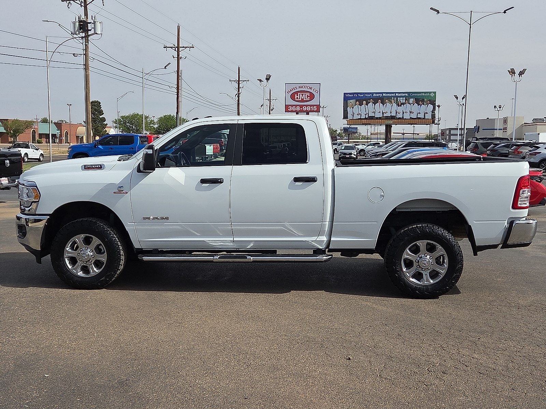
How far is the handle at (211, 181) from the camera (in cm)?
674.4
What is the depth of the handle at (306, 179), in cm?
663.3
